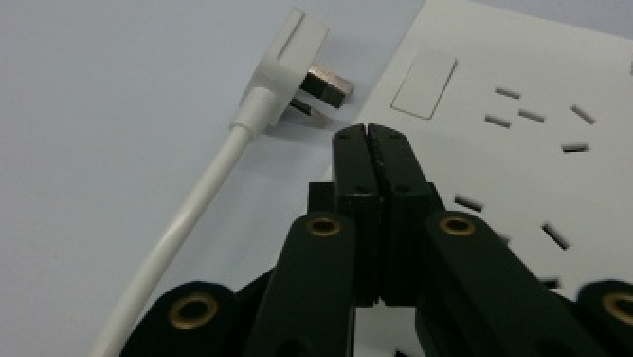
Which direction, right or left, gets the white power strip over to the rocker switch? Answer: left
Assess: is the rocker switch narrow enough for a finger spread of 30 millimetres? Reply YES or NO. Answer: YES
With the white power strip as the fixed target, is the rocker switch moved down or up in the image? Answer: down
